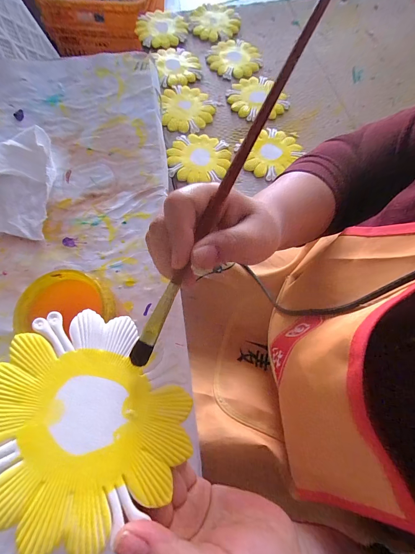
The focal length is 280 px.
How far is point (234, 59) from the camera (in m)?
0.641
